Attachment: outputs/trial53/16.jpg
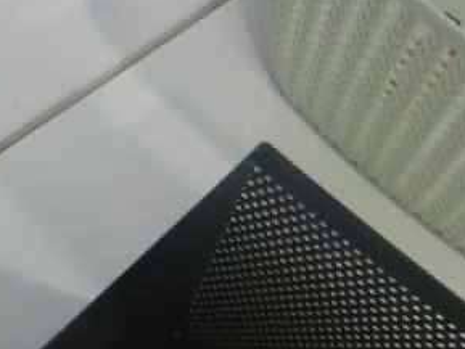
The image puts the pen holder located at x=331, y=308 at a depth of 188 mm.
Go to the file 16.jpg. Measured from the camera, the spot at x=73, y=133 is 290 mm away.
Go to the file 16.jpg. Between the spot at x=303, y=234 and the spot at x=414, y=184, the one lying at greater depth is the spot at x=414, y=184.
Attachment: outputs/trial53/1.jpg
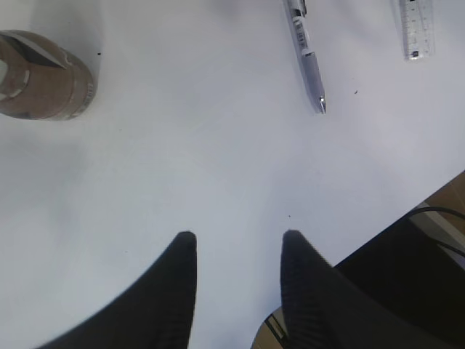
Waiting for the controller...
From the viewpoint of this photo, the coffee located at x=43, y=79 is 221 mm away.
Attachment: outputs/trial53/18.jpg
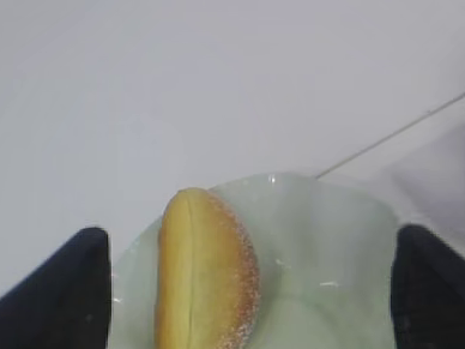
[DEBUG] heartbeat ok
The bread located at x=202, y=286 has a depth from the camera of 355 mm.
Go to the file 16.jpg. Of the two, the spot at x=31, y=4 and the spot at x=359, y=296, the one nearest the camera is the spot at x=359, y=296.
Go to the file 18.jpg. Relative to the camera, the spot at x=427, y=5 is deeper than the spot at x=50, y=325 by 468 mm.
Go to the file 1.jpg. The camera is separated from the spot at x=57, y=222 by 324 mm.
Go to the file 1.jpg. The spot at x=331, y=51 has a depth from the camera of 334 mm.
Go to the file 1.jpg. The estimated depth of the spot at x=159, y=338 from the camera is 66 mm.
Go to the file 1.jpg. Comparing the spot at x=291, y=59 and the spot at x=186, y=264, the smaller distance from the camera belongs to the spot at x=186, y=264.
